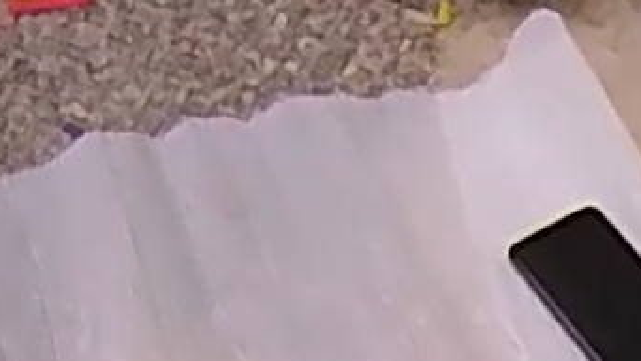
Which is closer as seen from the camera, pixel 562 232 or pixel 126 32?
pixel 562 232

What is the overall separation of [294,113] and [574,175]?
0.215 meters

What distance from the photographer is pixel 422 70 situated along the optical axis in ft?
3.485

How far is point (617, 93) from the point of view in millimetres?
1022

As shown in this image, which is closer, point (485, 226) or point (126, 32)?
point (485, 226)

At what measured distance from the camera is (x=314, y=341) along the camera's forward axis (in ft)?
2.914

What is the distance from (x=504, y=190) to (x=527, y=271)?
2.73 inches

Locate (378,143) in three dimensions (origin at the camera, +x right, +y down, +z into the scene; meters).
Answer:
(0.043, -0.027, 1.005)

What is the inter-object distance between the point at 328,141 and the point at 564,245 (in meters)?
0.194

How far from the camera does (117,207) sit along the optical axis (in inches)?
36.91

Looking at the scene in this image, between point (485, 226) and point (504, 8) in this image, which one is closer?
point (485, 226)

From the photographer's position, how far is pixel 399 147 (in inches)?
39.41

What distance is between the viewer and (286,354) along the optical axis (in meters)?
0.879

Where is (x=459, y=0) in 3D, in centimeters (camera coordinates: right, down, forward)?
(11.4, -14.6, 111.7)

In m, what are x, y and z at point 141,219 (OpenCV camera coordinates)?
(-0.124, 0.027, 0.936)

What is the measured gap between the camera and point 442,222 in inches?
37.45

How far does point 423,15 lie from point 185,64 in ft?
0.666

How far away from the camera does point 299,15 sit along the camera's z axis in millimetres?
1080

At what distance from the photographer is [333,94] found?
1039 millimetres

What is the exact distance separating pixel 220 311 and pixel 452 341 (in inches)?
6.09

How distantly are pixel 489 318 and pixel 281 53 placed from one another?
0.939 ft
